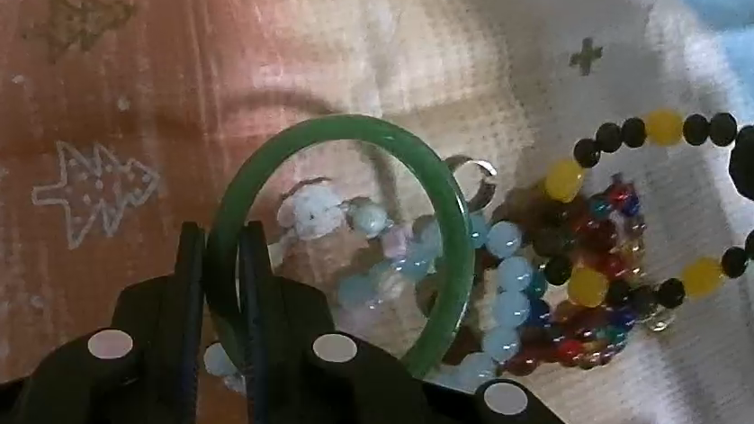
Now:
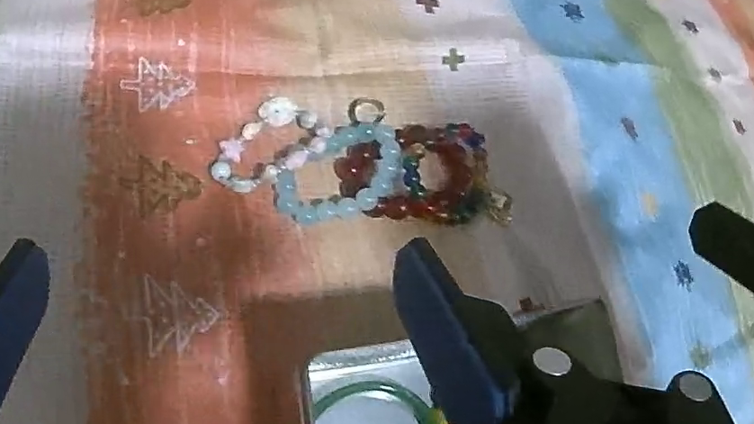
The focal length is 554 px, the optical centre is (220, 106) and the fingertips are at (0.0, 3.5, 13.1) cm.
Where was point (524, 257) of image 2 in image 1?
[684, 383]
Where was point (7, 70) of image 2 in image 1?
out of view
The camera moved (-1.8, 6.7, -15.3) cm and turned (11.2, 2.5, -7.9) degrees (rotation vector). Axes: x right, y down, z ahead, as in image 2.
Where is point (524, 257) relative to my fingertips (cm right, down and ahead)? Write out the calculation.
Same point in image 1: (684, 383)
Lens distortion: too large to triangulate
Depth ≈ 26.8 cm
Right of the camera ≈ 17.0 cm
Down from the camera ≈ 8.4 cm
Offset = (right, down, depth) - fingertips = (17.0, 8.4, 26.8) - (0.0, 3.5, 13.1) = (17.0, 4.9, 13.7) cm
Would closing now pinch that exact spot? no
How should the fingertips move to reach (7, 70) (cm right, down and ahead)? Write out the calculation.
Same point in image 1: out of view, so can't triangulate
Depth ≈ 30.7 cm
Right of the camera ≈ -12.5 cm
Down from the camera ≈ -2.1 cm
Offset = (right, down, depth) - fingertips = (-12.5, -2.1, 30.7) - (0.0, 3.5, 13.1) = (-12.5, -5.6, 17.6) cm
Would closing now pinch that exact spot? no
